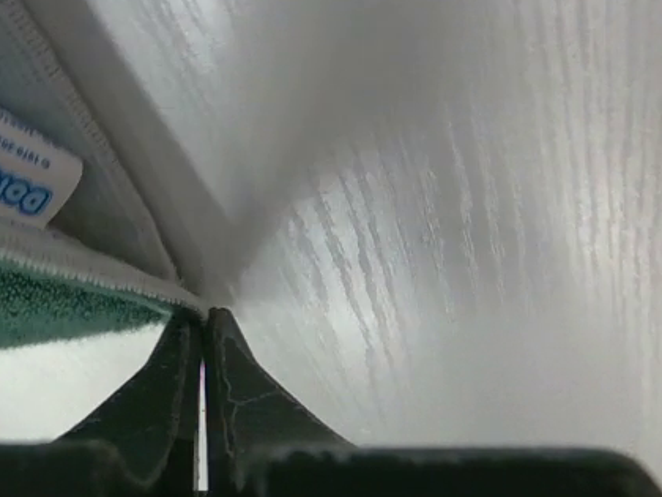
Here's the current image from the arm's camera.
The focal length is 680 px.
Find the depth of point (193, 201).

Roughly 0.133 m.

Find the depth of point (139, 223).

Roughly 0.133 m.

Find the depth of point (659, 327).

Roughly 0.148 m.

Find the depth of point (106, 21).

Roughly 0.104 m.

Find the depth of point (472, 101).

Roughly 0.111 m.

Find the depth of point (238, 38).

Roughly 0.105 m.

